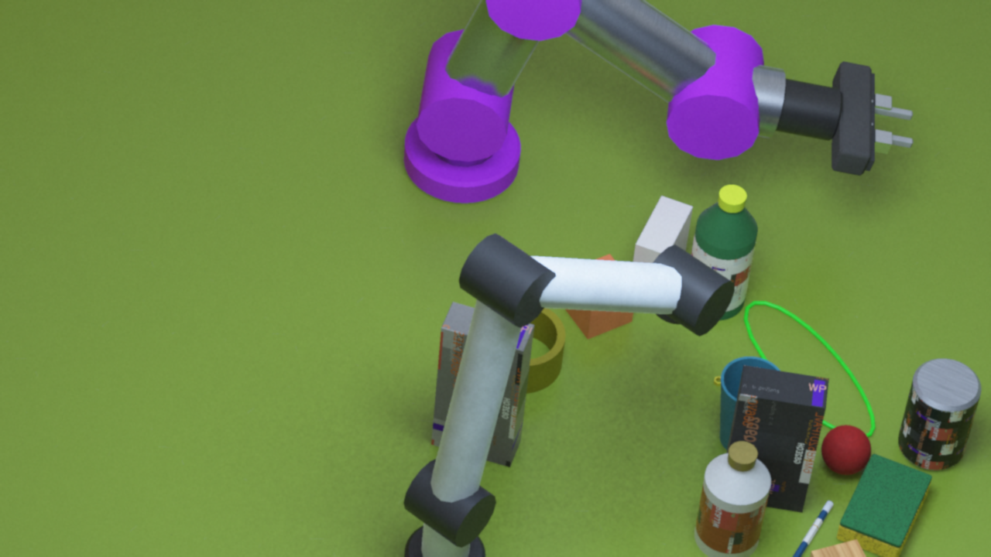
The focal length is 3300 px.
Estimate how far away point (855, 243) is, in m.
3.819
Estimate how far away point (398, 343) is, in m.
3.673
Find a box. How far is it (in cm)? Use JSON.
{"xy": [781, 428], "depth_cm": 345.4}
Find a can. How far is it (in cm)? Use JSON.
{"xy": [939, 414], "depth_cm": 352.8}
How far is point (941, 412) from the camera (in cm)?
352.6
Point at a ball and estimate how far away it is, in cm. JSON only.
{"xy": [846, 449], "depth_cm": 355.3}
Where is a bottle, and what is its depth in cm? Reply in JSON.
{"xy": [732, 503], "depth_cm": 342.8}
